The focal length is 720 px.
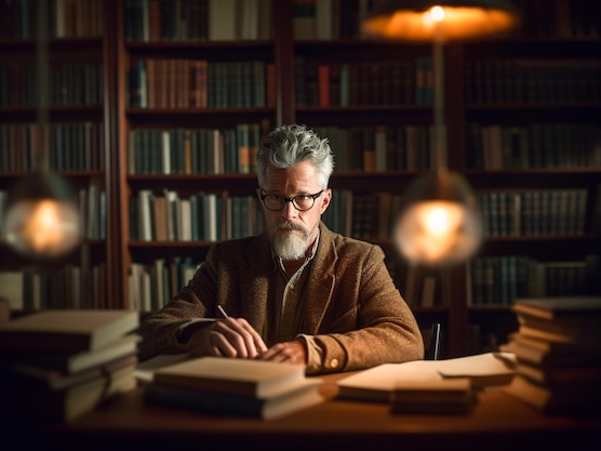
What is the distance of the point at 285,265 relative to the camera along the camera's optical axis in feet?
7.36

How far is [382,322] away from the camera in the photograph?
1.89m

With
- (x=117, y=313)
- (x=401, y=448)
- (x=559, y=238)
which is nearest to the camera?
(x=401, y=448)

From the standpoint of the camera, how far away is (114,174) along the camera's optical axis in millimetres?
3592

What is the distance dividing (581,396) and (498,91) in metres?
2.67

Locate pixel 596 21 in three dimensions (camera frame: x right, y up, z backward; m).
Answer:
(1.49, 1.03, -3.63)

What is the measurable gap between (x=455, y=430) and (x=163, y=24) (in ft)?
9.92

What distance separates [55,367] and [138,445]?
0.66 ft

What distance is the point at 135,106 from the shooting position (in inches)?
144

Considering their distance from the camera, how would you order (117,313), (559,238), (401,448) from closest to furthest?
(401,448) → (117,313) → (559,238)

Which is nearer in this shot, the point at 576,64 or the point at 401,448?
the point at 401,448

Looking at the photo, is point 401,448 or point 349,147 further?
point 349,147

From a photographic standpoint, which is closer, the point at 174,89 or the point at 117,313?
the point at 117,313

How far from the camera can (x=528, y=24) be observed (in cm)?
359

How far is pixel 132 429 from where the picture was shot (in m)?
1.12

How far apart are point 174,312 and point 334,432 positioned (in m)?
1.03

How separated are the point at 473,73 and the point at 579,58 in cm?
66

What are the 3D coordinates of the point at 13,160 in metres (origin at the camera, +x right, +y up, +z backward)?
(-1.49, 0.34, -3.70)

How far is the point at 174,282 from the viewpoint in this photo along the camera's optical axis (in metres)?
3.70

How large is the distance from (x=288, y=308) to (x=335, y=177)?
166cm

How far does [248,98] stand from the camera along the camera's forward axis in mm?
3645

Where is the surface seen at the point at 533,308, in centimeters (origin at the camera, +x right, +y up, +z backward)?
(42, -15, -131)

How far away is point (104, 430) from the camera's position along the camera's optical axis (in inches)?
44.2
